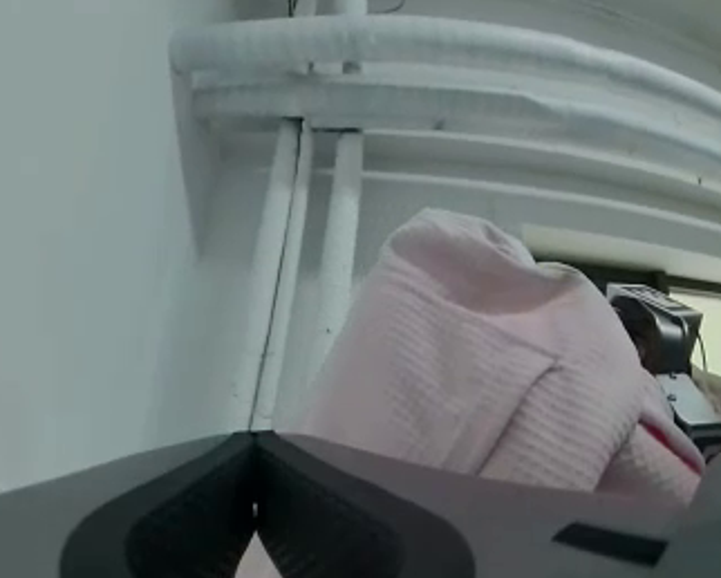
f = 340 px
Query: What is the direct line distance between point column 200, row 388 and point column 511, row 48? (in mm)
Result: 1350
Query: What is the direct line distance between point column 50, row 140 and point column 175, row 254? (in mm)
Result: 569
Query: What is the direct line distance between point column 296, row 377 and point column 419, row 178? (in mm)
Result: 863
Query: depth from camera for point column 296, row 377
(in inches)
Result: 34.5
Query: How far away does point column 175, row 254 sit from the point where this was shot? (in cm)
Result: 93.2
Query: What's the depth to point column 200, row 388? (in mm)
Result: 1013
